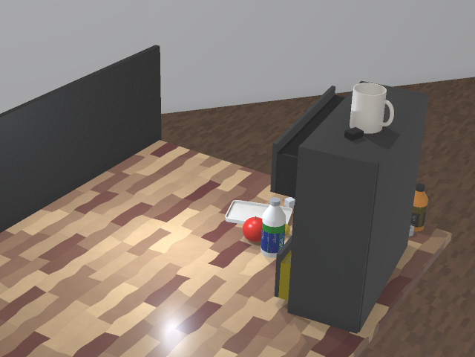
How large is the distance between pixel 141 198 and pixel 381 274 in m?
0.878

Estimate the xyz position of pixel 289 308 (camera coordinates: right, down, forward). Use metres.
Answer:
(0.137, 0.345, 2.282)

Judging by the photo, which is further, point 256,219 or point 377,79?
point 377,79

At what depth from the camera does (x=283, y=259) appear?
7.475 feet

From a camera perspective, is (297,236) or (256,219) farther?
(256,219)

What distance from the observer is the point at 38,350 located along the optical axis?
6.980 ft

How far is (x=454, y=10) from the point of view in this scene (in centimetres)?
612.5

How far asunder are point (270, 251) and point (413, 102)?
0.600 meters

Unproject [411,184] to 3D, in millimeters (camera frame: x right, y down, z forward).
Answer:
(493, 18, 2429)

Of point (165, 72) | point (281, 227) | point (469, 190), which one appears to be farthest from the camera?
point (165, 72)

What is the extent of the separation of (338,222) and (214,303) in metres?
0.446

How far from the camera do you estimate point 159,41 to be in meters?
5.467

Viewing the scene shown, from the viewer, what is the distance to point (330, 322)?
224.1 cm

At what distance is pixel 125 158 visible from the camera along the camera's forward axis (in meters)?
3.045

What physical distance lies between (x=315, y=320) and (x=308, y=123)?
522 mm

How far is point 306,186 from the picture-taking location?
6.874 feet

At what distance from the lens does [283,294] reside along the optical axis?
7.569 ft
